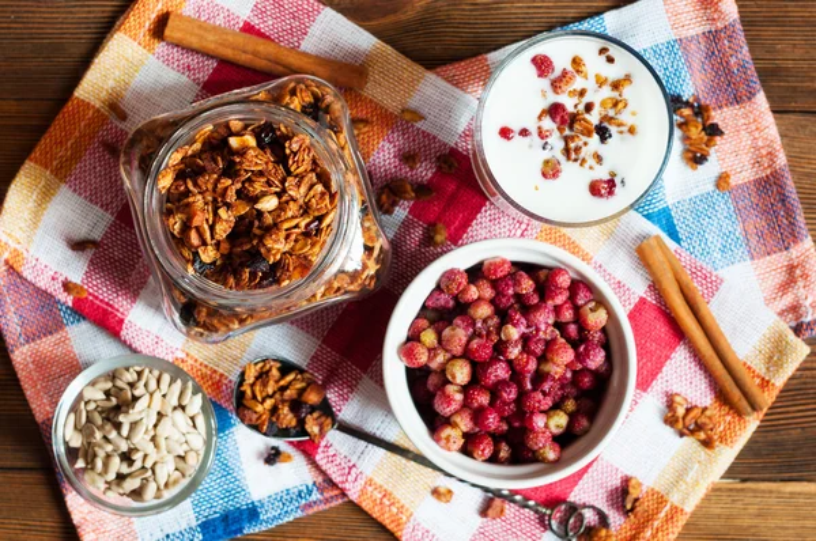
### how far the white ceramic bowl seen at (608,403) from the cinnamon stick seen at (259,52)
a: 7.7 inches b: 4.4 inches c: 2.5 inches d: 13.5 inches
a

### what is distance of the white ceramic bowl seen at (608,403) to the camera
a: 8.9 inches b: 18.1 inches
b

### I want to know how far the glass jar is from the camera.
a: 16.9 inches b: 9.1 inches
a

